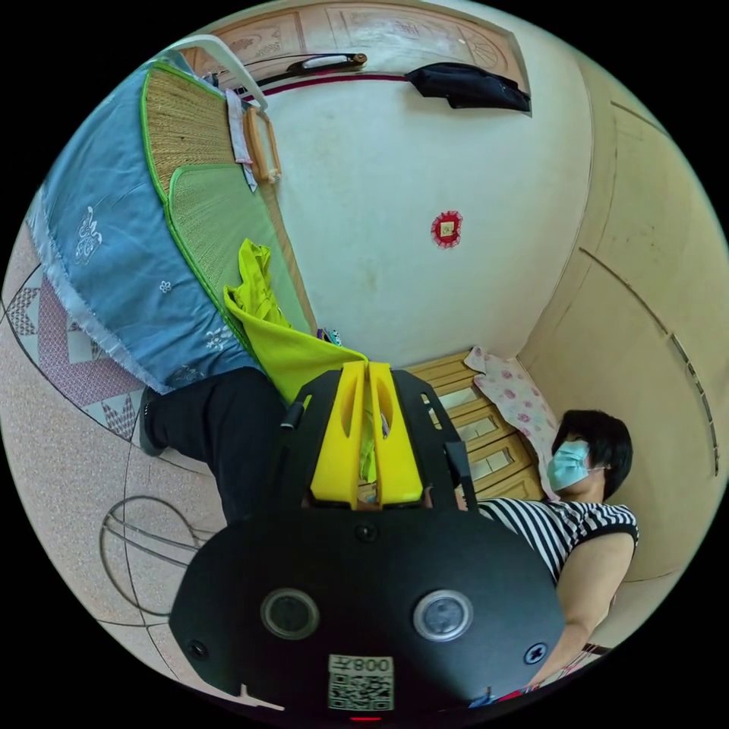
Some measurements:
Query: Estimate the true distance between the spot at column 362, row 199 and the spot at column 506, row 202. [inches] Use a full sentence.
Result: The estimated distance from the spot at column 506, row 202 to the spot at column 362, row 199 is 50.1 in.
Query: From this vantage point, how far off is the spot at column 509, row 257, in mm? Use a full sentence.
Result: Looking through the camera, the spot at column 509, row 257 is about 1691 mm away.
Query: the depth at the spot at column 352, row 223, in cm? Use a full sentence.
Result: Measured from the camera, the spot at column 352, row 223 is 126.9 cm away.
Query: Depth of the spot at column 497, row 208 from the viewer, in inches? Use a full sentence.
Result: From the lens, the spot at column 497, row 208 is about 50.8 in away.
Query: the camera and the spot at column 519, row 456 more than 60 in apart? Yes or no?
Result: yes
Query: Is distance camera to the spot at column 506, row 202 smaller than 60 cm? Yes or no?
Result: no
